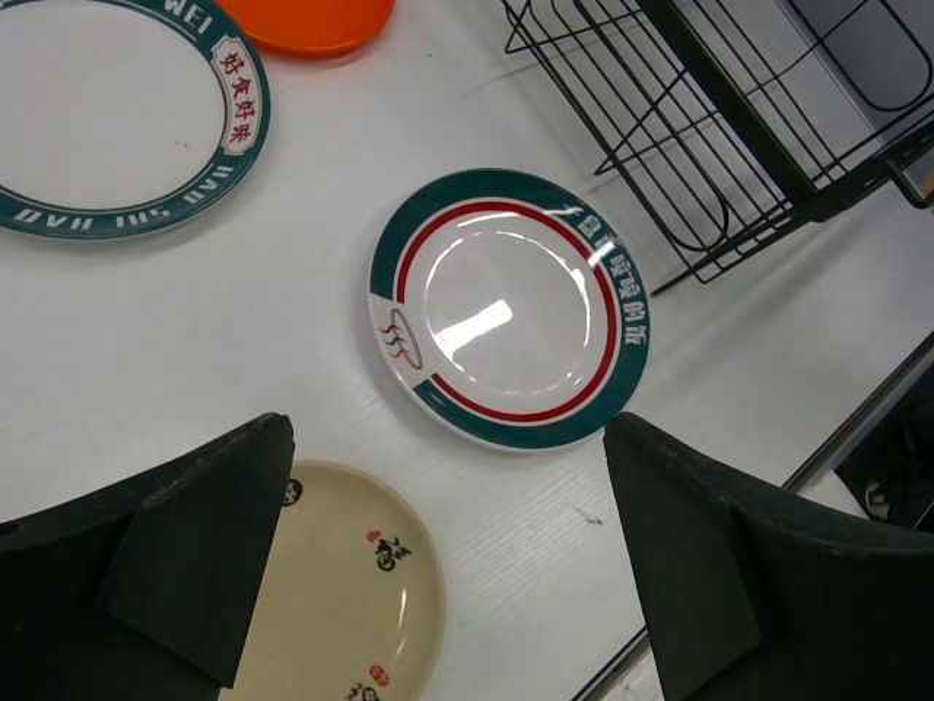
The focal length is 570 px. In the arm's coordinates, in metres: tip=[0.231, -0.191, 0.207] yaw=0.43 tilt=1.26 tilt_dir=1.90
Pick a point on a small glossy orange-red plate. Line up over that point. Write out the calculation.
Small glossy orange-red plate: at (307, 28)
Going straight down, the gripper lands at: (360, 499)
Error right in the image ≈ -0.058 m
Error up in the image ≈ 0.322 m
Image right, in the arm's axes = (cos(yaw), sin(yaw)) = (cos(0.43), sin(0.43)) = (0.909, 0.417)
Image up, in the arm's axes = (-sin(yaw), cos(yaw)) = (-0.417, 0.909)
Move = error right × image right + error up × image up = -0.058 × (0.909, 0.417) + 0.322 × (-0.417, 0.909) = (-0.187, 0.269) m
Goal = tip + move = (0.231, -0.191) + (-0.187, 0.269) = (0.044, 0.078) m
Length of the move = √((-0.187)² + 0.269²) = 0.328 m
Already lined up (within 0.02 m)? 0.328 ≥ 0.02, so no
